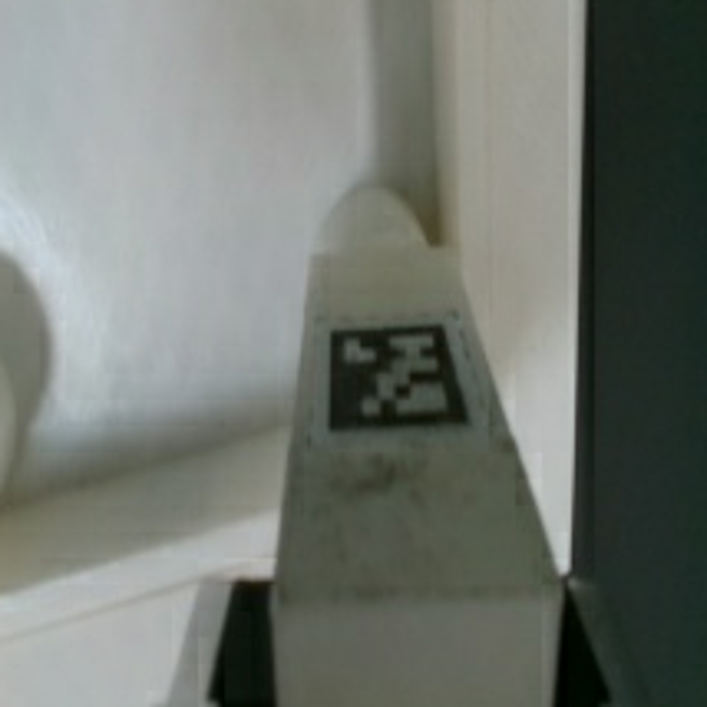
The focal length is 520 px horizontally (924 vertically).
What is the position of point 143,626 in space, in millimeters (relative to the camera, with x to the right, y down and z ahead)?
(-52, 38, 130)

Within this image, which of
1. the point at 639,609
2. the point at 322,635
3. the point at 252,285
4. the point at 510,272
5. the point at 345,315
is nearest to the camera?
the point at 322,635

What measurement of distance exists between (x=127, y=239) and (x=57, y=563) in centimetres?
4.7

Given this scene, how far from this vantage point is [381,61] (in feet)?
0.422

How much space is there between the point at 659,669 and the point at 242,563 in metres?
0.150

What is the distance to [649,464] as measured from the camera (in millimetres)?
164

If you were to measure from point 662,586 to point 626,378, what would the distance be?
4.9cm

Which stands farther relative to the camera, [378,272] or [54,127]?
[54,127]

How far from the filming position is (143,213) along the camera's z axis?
5.23 inches

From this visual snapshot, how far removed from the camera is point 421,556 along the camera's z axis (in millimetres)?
61

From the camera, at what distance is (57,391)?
5.56 inches

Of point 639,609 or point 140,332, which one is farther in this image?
point 639,609

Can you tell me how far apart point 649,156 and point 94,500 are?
0.520 feet

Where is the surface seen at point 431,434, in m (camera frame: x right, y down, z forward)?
(0.011, 0.006, 0.074)

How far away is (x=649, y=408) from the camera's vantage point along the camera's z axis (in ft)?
0.525

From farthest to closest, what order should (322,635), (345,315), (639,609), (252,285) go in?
(639,609), (252,285), (345,315), (322,635)

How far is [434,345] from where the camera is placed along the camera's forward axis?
0.288 ft

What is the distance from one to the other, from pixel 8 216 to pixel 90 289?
2.1 centimetres

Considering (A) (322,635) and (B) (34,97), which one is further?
(B) (34,97)

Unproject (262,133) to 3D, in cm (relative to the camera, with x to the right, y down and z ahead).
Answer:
(-2.3, -3.1, 13.1)

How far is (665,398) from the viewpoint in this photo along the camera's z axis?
16.0cm

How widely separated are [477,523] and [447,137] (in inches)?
2.73

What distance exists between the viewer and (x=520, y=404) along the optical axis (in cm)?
12.3
